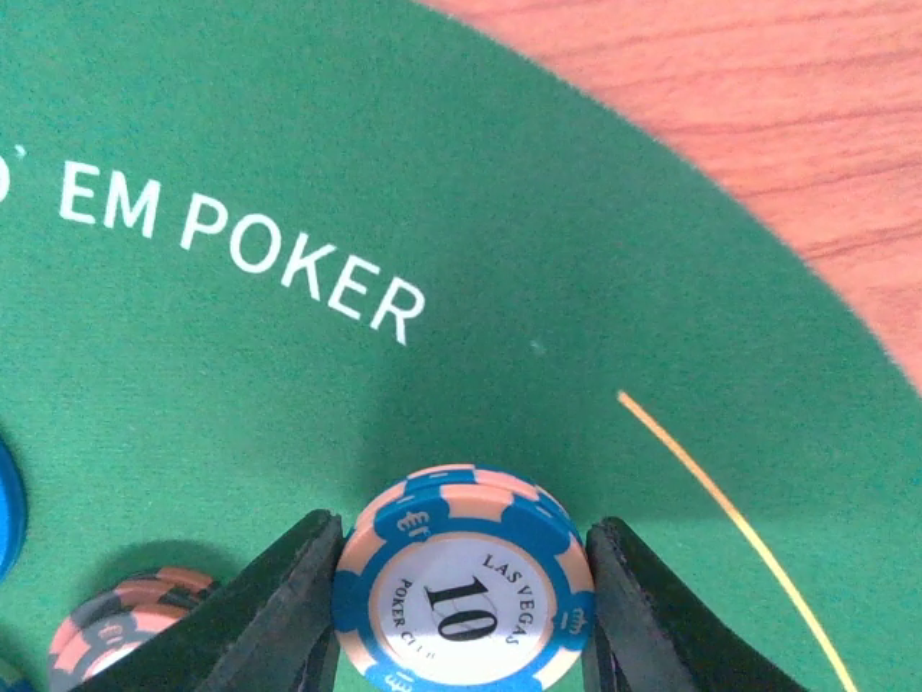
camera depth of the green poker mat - 10 centimeters.
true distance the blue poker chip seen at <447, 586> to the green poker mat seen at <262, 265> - 6 centimeters.
